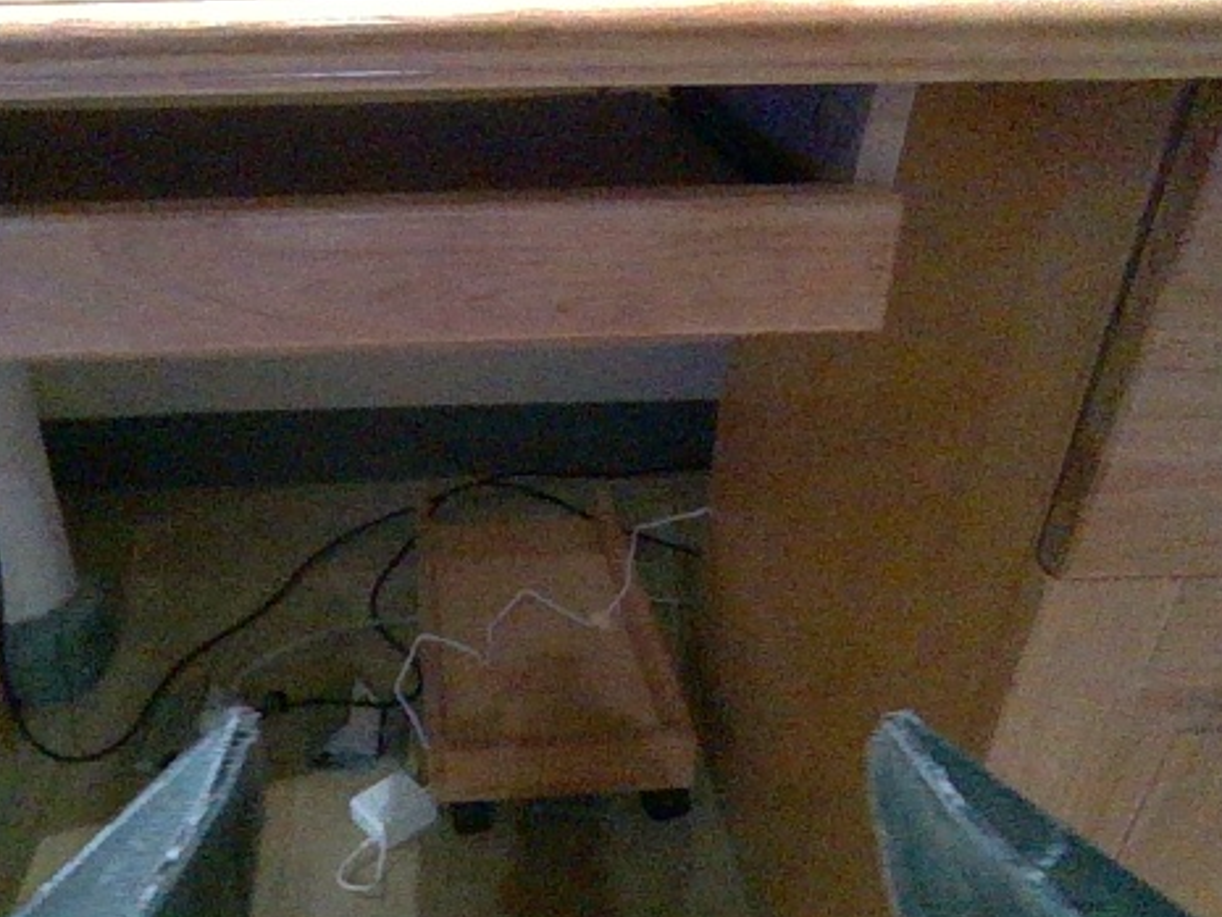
Would pulling the white adapter to the right bring it closer to the centre of the photo?
Yes.

Is there more horizontal room between the white adapter and the right edge of the photo than between it and the left edge?
Yes.

